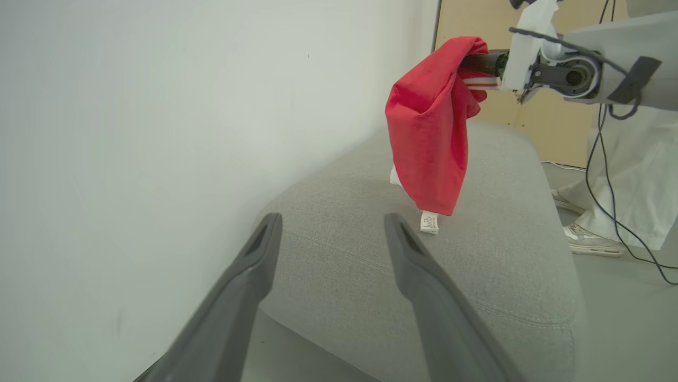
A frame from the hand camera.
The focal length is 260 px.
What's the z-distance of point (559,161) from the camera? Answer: Point (559,161) sits about 143 cm away.
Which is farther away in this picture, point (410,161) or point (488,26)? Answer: Point (488,26).
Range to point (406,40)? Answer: Maybe 121 cm.
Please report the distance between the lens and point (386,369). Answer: Roughly 38 cm from the viewpoint.
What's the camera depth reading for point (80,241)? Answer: It's about 35 cm away.
